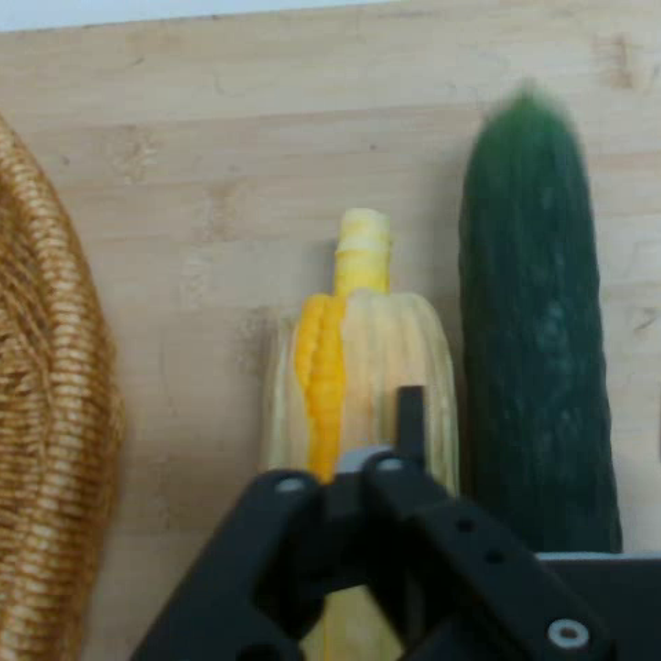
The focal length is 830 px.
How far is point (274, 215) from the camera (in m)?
0.29
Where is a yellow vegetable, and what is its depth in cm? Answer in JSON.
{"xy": [364, 340], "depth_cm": 22.0}
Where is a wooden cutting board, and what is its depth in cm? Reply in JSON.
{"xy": [208, 148], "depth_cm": 29.7}
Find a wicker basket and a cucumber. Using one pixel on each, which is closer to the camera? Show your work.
Wicker basket: pixel (21, 478), depth ≈ 25.7 cm
Cucumber: pixel (539, 412), depth ≈ 20.3 cm
Compare the depths: 20.3 < 25.7
Answer: cucumber
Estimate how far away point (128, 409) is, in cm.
26.7
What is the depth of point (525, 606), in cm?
9.7
